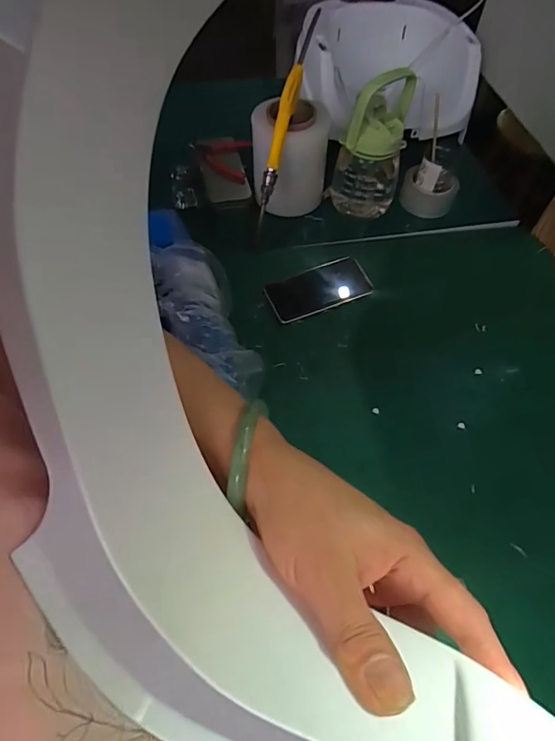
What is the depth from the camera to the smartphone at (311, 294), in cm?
74.9
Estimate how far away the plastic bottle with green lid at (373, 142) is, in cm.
77.8
